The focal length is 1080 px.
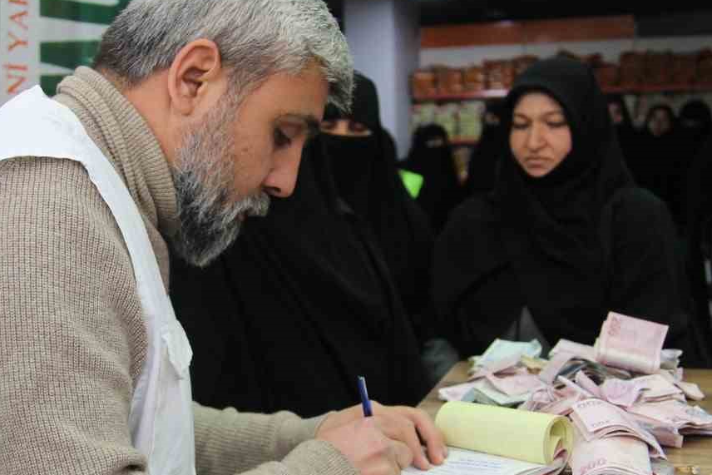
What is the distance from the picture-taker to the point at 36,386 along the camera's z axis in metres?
1.17

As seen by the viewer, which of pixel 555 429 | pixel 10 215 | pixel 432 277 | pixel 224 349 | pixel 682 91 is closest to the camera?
pixel 10 215

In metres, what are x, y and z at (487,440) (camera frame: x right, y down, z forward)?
(0.23, 0.36, 1.92)

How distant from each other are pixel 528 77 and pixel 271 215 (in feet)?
3.32

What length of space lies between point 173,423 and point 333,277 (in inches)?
70.5

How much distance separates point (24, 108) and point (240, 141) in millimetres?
324

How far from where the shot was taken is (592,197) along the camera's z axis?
356 cm

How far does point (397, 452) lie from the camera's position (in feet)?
5.55

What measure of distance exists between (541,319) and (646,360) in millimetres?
1001

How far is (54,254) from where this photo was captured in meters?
1.24

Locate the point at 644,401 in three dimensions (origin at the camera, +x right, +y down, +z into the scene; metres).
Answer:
(0.56, 0.32, 2.12)

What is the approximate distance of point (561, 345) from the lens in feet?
8.36

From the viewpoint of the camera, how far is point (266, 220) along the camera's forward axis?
10.6 feet

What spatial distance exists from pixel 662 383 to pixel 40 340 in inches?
54.5

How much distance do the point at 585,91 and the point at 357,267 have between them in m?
0.97

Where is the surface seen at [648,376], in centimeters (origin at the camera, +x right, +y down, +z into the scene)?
(61, 29, 228)

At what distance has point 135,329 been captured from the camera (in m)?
1.36

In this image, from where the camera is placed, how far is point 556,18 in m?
12.4

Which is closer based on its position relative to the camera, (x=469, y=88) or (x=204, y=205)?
(x=204, y=205)

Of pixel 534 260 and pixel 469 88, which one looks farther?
pixel 469 88

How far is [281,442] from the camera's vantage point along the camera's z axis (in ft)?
6.10

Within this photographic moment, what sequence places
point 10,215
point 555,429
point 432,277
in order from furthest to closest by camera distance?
point 432,277, point 555,429, point 10,215

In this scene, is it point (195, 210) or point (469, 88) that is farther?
point (469, 88)
